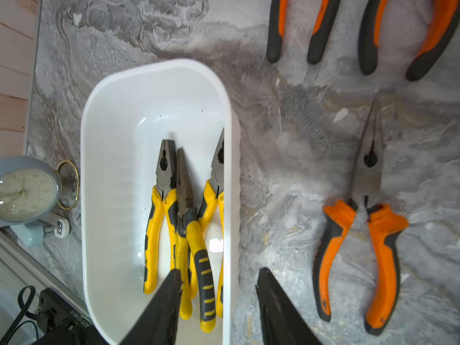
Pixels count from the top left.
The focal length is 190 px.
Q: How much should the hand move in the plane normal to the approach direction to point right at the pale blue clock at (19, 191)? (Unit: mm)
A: 266 mm left and 47 mm down
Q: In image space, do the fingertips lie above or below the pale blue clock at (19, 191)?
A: below
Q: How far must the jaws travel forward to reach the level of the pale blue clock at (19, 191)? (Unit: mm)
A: about 148 mm
